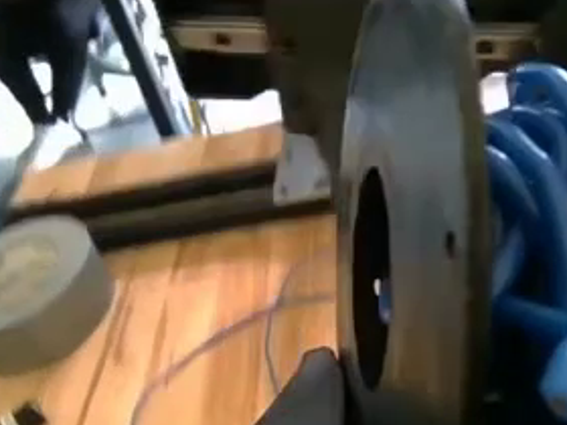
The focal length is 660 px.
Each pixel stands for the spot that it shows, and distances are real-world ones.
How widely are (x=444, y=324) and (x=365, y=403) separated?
0.027 meters

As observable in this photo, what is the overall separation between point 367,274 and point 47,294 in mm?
442

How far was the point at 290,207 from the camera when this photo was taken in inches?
22.43

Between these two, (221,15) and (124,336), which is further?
(124,336)

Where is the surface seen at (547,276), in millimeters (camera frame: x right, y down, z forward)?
(32, 8, 79)

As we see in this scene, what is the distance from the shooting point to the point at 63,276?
0.506m

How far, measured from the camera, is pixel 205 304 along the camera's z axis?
51.1 centimetres

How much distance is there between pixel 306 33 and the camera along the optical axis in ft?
0.641

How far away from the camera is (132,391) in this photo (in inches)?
17.96

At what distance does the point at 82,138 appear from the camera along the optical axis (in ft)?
9.000

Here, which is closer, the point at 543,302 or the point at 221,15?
the point at 543,302

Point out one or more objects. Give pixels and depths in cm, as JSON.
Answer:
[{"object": "black spool", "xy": [418, 251], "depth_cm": 7.0}]

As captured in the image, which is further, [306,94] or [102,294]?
[102,294]

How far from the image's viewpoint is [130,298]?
543 mm

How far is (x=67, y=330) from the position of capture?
1.643 ft

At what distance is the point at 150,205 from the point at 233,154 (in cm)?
9.7

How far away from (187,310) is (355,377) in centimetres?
43.4

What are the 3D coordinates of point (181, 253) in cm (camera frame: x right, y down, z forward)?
(-9.0, 3.7, 57.5)
